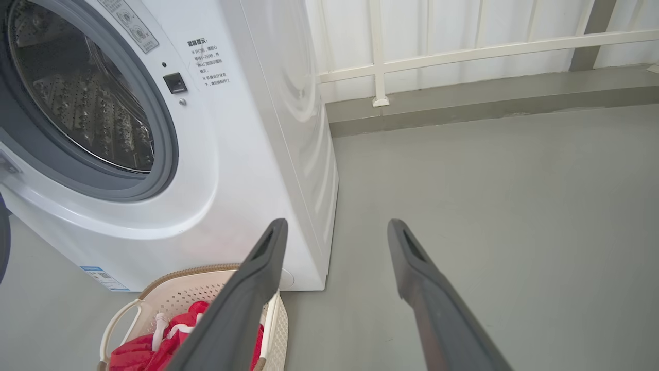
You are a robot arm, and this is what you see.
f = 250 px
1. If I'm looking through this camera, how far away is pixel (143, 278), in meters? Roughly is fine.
about 0.59 m
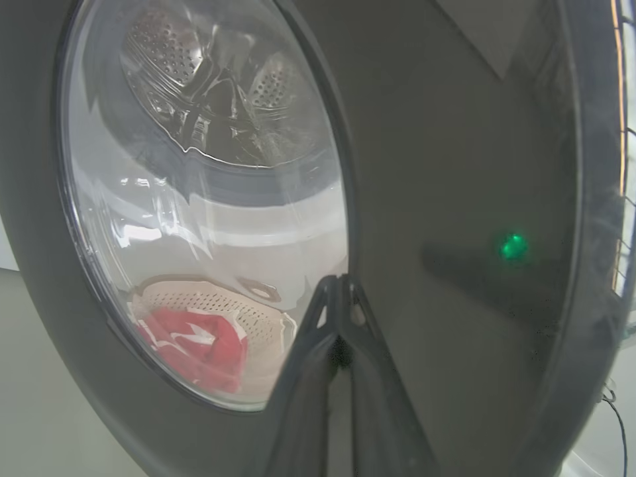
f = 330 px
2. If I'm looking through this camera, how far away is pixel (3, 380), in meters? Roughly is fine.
about 0.50 m
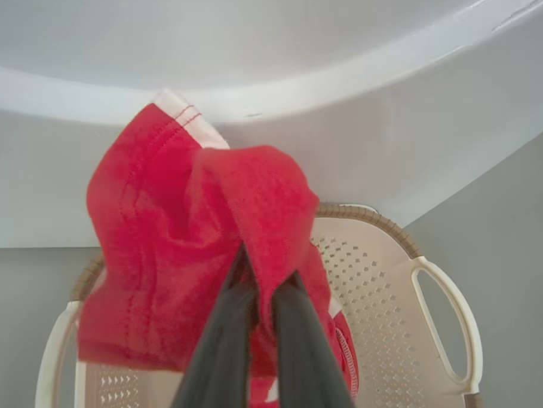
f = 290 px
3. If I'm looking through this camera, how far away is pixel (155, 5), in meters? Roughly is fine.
about 0.12 m
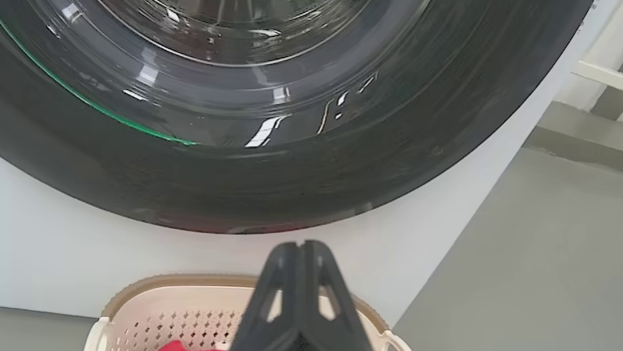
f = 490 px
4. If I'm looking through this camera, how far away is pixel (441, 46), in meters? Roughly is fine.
about 0.35 m
